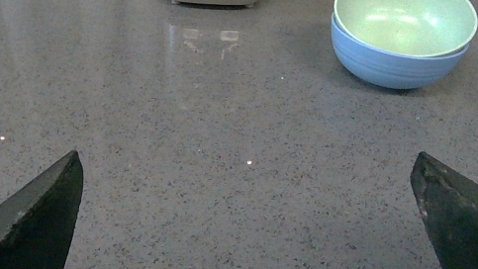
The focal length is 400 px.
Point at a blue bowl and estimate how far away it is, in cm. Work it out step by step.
Pixel: (388, 69)
Endpoints: (333, 44), (449, 71)
Span in pixels = √((449 − 333)² + (71 − 44)²) = 119 px
Actual span ≈ 11.4 cm
Depth = focal length × actual span / span in pixels = 400 × 11.4 / 119 = 38.3 cm
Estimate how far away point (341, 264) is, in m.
0.24
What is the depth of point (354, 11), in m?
0.44
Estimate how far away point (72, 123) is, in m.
0.35
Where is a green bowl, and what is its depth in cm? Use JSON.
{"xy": [406, 13], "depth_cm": 44.7}
